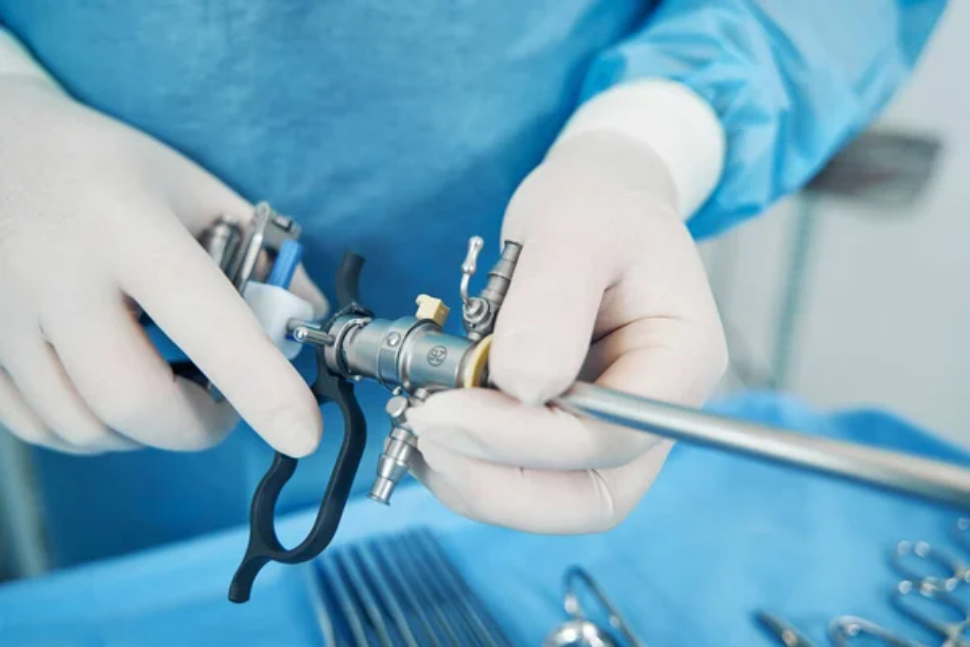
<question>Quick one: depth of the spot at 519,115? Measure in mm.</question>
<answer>428 millimetres, roughly.</answer>
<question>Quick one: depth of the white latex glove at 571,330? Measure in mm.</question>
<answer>311 millimetres, roughly.</answer>
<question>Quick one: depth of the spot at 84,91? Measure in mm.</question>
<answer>386 millimetres, roughly.</answer>
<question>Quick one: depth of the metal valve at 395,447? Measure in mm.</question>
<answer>311 millimetres, roughly.</answer>
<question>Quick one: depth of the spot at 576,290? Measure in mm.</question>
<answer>323 millimetres, roughly.</answer>
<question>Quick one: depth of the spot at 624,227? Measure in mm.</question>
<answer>349 millimetres, roughly.</answer>
